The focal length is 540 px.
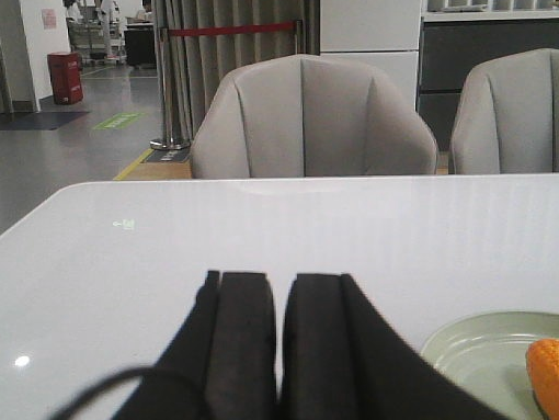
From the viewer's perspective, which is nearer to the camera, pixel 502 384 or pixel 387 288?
pixel 502 384

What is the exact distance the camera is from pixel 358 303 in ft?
0.328

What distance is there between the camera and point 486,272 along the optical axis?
571 millimetres

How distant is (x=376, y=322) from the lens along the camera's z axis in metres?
0.093

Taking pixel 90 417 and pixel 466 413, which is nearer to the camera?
pixel 466 413

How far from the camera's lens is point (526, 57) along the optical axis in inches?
45.61

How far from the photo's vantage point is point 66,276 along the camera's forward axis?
1.984ft

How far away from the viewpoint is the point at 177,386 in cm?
7.7

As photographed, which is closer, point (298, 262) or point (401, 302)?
point (401, 302)

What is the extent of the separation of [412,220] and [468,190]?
15.5 centimetres

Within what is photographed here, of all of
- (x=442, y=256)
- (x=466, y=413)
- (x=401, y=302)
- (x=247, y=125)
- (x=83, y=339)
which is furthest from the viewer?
(x=247, y=125)

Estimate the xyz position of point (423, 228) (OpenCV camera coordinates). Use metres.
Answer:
(0.184, 0.024, 0.687)

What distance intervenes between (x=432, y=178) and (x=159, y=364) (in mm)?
838

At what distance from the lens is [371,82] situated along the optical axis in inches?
44.32

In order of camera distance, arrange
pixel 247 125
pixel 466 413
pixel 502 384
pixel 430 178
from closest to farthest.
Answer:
pixel 466 413 < pixel 502 384 < pixel 430 178 < pixel 247 125

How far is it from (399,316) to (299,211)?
296 millimetres

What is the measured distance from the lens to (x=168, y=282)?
0.582 meters

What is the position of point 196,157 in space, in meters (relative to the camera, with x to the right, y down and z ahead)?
(-0.163, -0.104, 1.052)

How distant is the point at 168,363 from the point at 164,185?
835 mm

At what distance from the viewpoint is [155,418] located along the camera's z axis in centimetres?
7.0

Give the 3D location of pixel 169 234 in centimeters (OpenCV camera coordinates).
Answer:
(-14.4, 3.1, 70.6)

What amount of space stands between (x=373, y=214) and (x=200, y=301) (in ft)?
2.149

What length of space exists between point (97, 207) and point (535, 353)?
24.96 inches
